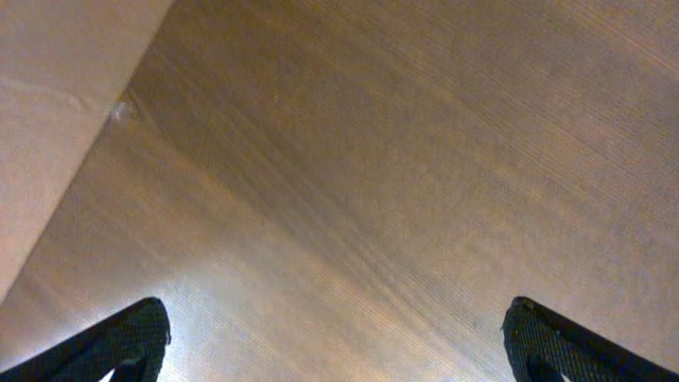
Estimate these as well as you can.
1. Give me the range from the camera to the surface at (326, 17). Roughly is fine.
Around 291 millimeters.
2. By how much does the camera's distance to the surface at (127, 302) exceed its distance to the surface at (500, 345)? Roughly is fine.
Around 57 millimeters.
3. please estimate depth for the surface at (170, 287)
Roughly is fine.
Around 329 millimeters.
